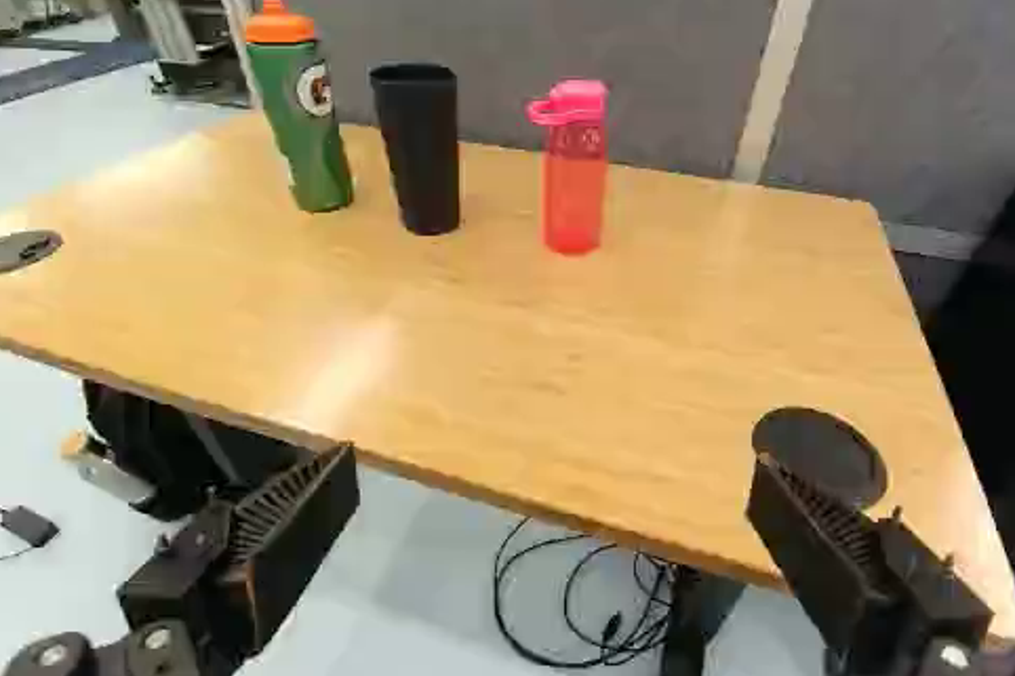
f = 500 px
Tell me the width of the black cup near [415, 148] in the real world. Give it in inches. It's about 3.0 in across.
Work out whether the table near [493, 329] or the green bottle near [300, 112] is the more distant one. The green bottle is the more distant one.
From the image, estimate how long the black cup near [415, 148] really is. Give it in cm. Maybe 18.5 cm.
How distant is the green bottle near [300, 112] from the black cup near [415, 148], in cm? 15.2 cm or so.
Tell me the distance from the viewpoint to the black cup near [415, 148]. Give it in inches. Somewhere near 21.0 in.
